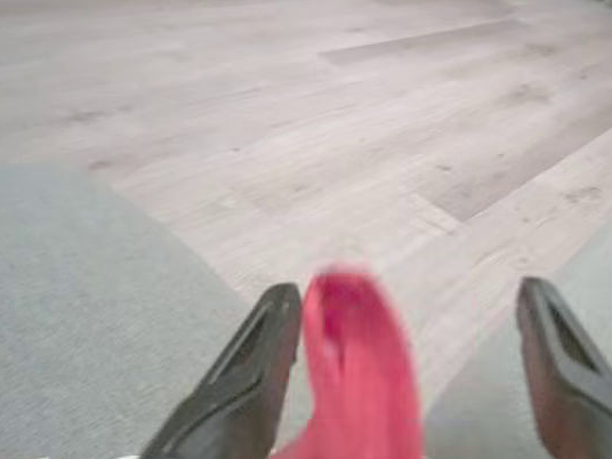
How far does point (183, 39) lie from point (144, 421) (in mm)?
1429

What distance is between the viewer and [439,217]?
3.597 feet

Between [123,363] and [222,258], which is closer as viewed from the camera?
[123,363]

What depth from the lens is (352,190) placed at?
112.7 cm

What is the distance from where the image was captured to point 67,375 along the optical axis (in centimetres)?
28.3

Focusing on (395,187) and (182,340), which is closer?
(182,340)

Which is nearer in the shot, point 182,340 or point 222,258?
point 182,340

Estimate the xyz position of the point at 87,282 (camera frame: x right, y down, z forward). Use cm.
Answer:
(-11.9, 3.0, 33.4)

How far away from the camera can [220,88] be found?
136.8 centimetres

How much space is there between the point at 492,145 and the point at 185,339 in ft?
4.007

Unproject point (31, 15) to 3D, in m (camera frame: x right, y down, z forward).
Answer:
(-0.662, -0.521, 1.514)

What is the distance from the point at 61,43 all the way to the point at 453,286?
3.530 feet

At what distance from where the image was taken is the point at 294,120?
131.0cm

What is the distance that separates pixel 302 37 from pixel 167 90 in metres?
0.557

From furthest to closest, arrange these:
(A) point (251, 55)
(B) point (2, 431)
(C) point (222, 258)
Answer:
(A) point (251, 55) > (C) point (222, 258) > (B) point (2, 431)

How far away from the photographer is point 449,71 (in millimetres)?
1710

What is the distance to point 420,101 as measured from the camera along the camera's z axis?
150.7cm

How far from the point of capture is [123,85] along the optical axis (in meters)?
1.309

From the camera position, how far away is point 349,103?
1.426m

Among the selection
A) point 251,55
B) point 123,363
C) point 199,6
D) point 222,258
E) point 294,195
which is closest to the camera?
point 123,363

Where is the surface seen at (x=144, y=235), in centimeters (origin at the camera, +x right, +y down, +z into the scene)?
(-10.0, 0.5, 37.5)

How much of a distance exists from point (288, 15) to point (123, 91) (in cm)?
75.1

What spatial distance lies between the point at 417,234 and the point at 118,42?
0.911 meters
